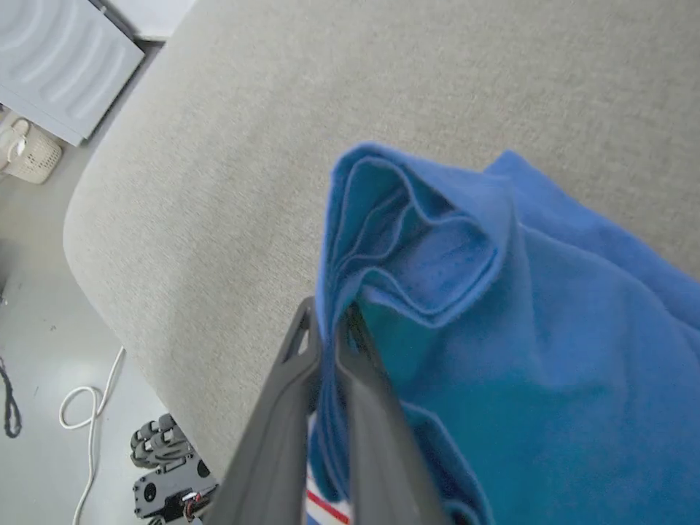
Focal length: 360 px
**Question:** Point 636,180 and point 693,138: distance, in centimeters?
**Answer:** 3 cm

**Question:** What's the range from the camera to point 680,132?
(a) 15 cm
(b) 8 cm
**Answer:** (a) 15 cm

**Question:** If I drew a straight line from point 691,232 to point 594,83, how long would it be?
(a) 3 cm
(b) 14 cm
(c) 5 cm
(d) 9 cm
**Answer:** (d) 9 cm

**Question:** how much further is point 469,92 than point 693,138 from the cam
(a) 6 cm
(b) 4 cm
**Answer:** (a) 6 cm

